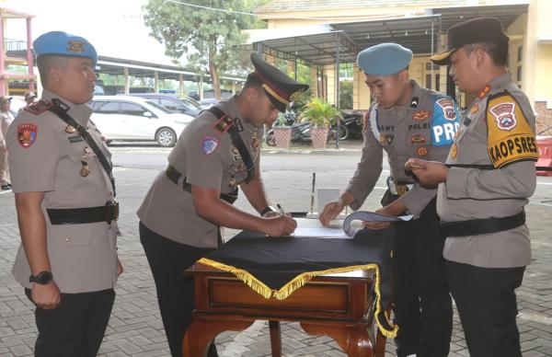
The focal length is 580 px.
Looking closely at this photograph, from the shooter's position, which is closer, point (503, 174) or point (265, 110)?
point (503, 174)

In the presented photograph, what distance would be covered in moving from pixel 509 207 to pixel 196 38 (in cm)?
2802

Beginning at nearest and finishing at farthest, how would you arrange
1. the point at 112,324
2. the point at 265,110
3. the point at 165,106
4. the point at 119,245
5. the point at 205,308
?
the point at 205,308 → the point at 265,110 → the point at 112,324 → the point at 119,245 → the point at 165,106

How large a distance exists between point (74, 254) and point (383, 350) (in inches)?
63.6

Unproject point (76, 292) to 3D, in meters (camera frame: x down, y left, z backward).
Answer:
(0.45, 0.78, -2.29)

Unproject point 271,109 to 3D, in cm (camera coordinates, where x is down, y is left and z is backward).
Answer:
(-30, 2, -253)

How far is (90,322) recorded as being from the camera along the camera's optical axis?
2416 millimetres

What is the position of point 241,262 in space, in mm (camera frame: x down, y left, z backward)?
(300, 123, -2070)

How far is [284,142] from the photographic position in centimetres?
1803

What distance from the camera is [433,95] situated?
3.05 m

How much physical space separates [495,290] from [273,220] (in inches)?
36.0

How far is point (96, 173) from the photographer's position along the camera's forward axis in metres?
2.35

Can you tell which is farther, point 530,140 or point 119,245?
point 119,245

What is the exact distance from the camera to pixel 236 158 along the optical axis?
2.62m

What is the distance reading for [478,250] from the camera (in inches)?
88.6

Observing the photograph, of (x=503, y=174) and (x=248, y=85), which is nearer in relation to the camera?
(x=503, y=174)

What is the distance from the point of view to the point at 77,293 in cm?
229

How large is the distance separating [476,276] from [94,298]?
153cm

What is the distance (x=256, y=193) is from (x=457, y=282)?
3.76 ft

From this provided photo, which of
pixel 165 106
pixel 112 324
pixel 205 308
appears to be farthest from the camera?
pixel 165 106

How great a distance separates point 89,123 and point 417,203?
5.21ft

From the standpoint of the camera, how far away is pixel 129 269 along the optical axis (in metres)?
5.57

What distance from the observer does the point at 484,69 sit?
229 cm
